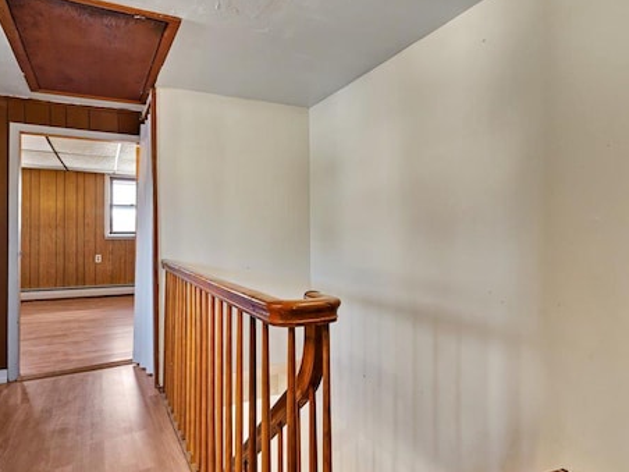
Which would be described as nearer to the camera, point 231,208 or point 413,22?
point 413,22

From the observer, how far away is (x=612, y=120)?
48.6 inches

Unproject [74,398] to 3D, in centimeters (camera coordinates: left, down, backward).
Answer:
(157, 107, -264)

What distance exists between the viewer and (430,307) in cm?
199

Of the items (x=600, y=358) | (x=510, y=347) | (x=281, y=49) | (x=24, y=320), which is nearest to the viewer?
(x=600, y=358)

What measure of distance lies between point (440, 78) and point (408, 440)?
6.22 ft

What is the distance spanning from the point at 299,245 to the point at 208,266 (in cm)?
74

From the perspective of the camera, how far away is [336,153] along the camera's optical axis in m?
2.89

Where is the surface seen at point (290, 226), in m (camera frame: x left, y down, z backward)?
(0.19, -0.08, -3.18)

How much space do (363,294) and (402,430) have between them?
2.69 feet

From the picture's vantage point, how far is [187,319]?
195cm

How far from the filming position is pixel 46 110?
10.2 ft

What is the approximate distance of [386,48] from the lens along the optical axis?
214 centimetres

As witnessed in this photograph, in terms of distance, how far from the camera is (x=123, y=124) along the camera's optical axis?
337cm

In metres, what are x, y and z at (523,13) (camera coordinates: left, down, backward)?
(-0.82, -0.87, -1.51)

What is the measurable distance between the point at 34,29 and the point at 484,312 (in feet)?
8.29

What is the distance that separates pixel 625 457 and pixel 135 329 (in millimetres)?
3289

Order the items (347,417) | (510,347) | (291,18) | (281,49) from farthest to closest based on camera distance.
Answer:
(347,417)
(281,49)
(291,18)
(510,347)

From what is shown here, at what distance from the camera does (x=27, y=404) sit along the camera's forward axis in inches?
101

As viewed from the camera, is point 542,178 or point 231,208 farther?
point 231,208

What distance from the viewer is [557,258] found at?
1411 mm

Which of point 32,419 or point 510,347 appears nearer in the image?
point 510,347

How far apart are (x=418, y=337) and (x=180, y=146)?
2061 mm
